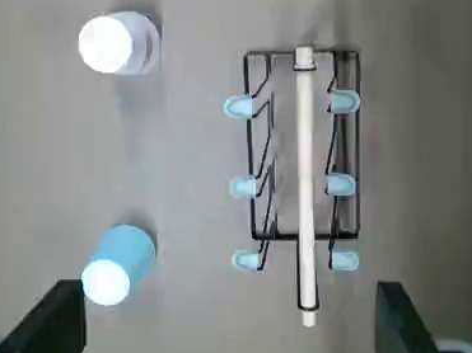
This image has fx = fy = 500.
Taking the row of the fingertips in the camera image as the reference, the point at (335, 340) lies below it.
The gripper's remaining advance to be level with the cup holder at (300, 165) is 26.0cm.
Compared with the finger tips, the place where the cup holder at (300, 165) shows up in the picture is higher.
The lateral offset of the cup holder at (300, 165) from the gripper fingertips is 3.9cm right.
